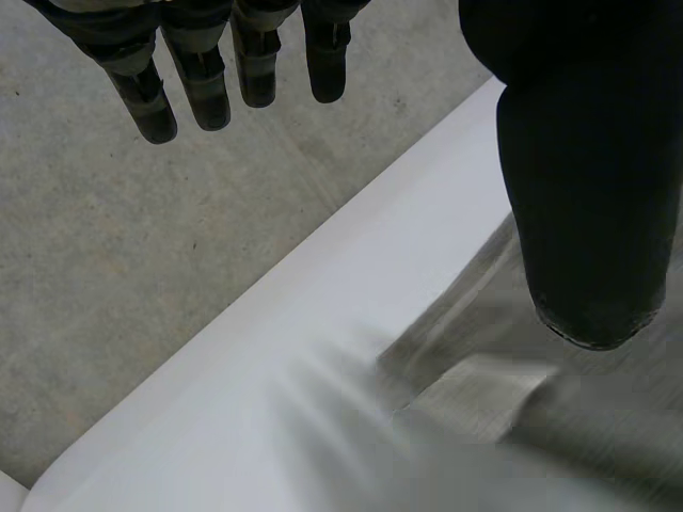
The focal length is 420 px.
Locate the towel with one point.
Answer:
(480,309)

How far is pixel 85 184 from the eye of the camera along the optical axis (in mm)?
546

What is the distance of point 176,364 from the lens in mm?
579

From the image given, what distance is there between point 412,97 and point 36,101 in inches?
22.15

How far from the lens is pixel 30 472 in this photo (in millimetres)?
545

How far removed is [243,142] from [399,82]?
30.1 centimetres

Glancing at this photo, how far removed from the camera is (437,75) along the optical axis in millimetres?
765

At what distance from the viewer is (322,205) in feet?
2.263

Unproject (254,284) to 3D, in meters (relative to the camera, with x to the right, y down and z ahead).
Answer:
(-0.136, 0.038, 0.647)

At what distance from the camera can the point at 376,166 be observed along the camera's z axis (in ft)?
2.379

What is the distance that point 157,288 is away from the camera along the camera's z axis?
0.593 meters

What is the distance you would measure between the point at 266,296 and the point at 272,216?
0.134 meters

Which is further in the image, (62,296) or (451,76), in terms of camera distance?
(451,76)

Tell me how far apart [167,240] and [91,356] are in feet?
0.611

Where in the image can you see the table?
(299, 362)

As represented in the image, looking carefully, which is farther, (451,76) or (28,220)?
(451,76)

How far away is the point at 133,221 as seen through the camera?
0.574 m

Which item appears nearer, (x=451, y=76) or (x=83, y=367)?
(x=83, y=367)

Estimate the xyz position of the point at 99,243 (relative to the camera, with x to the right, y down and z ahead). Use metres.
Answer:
(-0.325, -0.021, 0.558)
